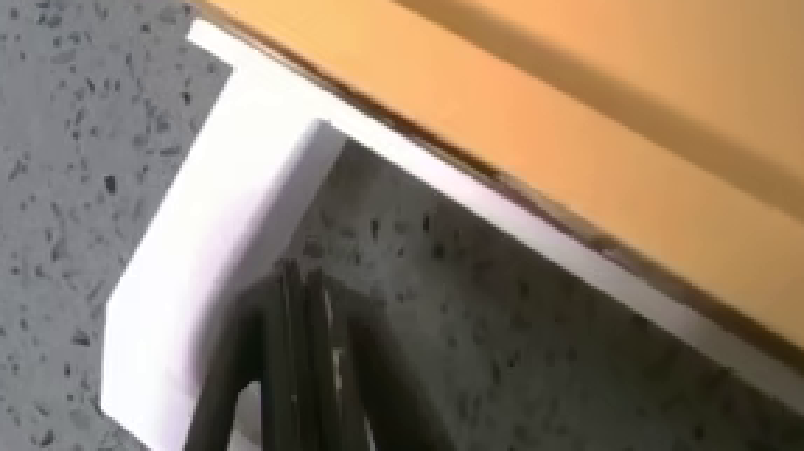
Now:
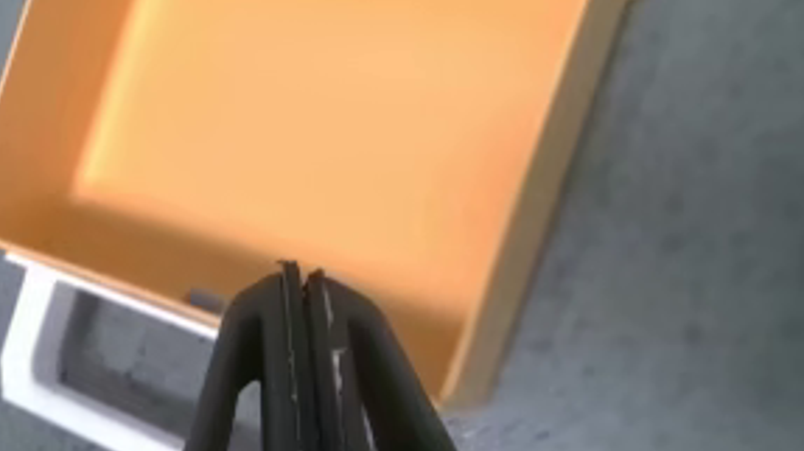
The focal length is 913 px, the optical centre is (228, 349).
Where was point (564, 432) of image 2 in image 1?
out of view
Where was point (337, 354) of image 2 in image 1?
on the gripper
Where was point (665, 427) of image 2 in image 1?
out of view
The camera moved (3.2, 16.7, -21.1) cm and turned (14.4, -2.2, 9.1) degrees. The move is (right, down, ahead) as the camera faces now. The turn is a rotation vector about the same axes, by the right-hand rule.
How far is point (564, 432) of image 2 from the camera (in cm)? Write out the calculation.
In image 1: out of view, so can't triangulate
Depth ≈ 29.5 cm
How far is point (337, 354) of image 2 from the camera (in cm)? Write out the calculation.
In image 1: it moves with the camera, so can't triangulate
Depth ≈ 10.0 cm
